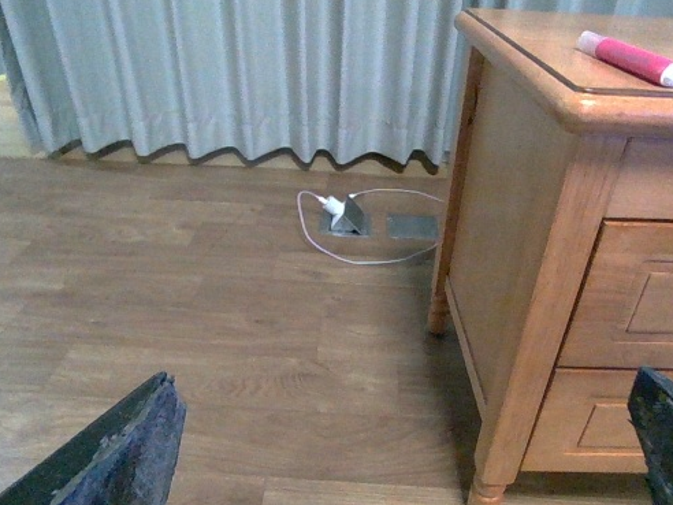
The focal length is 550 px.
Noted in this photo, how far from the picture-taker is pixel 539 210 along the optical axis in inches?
17.10

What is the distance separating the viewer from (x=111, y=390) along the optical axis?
2.748 ft

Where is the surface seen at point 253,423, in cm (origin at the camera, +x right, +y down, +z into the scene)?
(-12.1, 24.9, 78.4)

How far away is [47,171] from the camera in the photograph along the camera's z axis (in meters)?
1.58

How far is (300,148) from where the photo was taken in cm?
163.6

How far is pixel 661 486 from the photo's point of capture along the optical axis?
0.09 meters

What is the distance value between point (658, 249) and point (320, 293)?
0.72 meters

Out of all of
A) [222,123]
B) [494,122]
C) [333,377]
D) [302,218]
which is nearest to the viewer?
[494,122]

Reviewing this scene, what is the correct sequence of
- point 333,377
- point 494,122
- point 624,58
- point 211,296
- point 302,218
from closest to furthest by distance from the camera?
1. point 624,58
2. point 494,122
3. point 333,377
4. point 211,296
5. point 302,218

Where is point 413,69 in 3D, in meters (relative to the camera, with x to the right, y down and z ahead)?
(0.211, -0.498, 1.513)

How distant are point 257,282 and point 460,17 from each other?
62.5cm

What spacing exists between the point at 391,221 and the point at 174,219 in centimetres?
53.2

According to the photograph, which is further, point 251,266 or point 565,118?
point 251,266

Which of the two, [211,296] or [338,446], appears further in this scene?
[211,296]

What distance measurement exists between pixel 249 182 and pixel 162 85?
0.36 meters

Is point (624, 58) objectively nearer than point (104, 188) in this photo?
Yes

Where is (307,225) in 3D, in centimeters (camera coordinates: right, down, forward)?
(-7.1, -6.5, 133.0)

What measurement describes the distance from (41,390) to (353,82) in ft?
3.60

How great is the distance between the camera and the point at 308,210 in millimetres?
1398

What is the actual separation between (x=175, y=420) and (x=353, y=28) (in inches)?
58.74

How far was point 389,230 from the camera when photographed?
1.31 metres

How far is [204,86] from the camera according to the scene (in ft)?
5.06

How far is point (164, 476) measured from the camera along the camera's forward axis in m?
0.09
